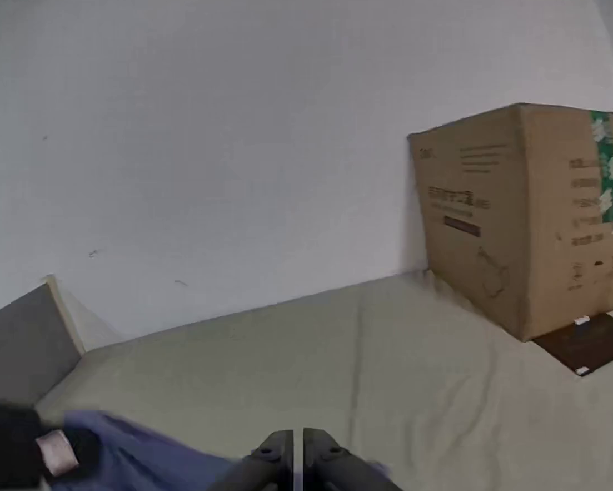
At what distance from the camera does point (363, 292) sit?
41.26 inches

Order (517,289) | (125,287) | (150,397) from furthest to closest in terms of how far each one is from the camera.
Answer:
(125,287) > (150,397) > (517,289)

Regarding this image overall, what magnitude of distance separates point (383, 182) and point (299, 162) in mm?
298

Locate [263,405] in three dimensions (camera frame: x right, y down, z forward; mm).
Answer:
(-86, 320, 574)

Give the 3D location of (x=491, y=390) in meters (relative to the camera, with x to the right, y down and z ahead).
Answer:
(0.338, 0.244, 0.461)

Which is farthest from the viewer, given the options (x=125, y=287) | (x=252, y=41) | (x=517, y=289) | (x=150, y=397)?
(x=125, y=287)

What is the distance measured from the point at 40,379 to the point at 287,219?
109.5 centimetres

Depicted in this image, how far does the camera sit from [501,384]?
46.9 centimetres

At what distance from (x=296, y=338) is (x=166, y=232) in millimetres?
625

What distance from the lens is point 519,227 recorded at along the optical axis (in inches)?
22.04

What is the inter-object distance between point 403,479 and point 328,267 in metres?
0.837

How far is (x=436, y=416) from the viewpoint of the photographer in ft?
1.455

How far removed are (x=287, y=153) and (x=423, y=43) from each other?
26.28 inches

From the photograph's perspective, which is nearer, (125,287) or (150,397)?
(150,397)

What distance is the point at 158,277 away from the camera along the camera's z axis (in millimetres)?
1111

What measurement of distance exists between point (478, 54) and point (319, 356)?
1.234 meters

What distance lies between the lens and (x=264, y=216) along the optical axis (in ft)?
3.592

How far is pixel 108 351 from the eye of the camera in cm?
107.1

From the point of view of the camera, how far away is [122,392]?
2.382 ft

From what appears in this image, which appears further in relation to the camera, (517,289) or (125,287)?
(125,287)

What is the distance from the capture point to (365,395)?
0.543m

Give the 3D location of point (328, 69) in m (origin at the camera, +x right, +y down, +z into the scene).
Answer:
(0.080, -0.618, 1.007)

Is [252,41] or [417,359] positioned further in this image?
[252,41]
